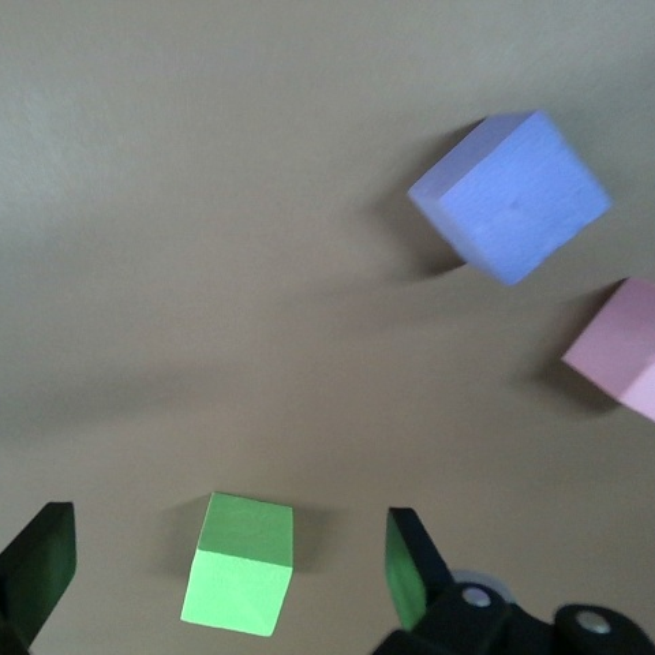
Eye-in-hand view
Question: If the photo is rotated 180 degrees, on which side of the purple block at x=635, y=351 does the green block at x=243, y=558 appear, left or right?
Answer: right

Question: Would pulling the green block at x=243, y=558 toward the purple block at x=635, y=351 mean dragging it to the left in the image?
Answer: no

